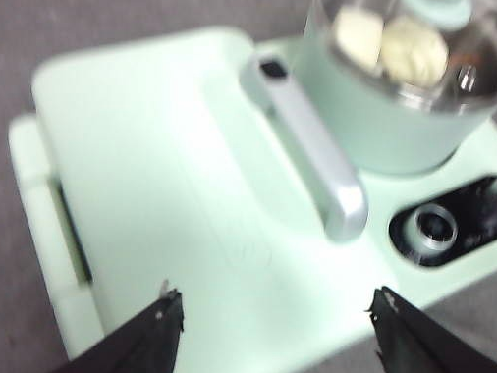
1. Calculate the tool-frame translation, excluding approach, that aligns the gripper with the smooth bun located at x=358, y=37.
Right by 5.6 centimeters / up by 6.5 centimeters.
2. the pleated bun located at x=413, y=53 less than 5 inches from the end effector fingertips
Nope.
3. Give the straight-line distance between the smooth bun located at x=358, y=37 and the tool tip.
approx 25.0 centimeters
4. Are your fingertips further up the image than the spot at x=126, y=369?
Yep.
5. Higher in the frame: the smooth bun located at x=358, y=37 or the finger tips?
The smooth bun located at x=358, y=37.
